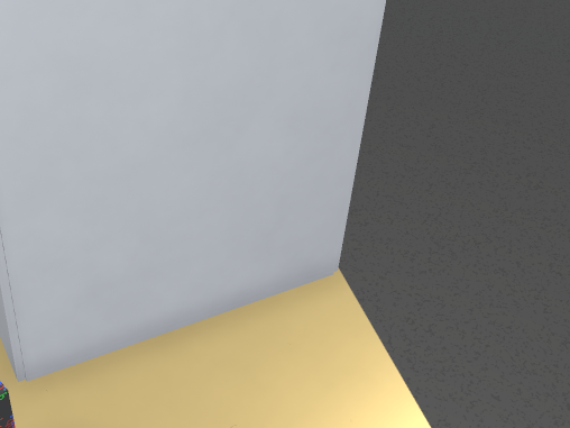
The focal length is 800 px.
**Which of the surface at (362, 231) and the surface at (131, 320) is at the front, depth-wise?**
The nearer one is the surface at (131, 320).

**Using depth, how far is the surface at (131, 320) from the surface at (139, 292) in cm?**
About 4.0 cm, straight-line.

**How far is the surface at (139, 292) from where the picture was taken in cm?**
84.4 cm or so.

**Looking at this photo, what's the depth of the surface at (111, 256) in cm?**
79.2 cm from the camera.

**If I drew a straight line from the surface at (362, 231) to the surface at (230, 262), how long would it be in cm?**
Somewhere around 146.8 cm.

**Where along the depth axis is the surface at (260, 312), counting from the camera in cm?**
94.5 cm.

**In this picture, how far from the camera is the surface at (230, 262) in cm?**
The camera is 89.3 cm from the surface at (230, 262).

